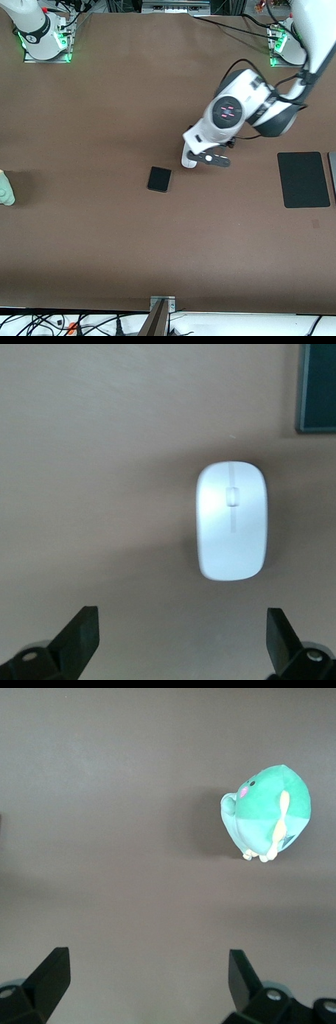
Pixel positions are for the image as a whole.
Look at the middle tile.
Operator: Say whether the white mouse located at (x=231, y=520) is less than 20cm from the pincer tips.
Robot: yes
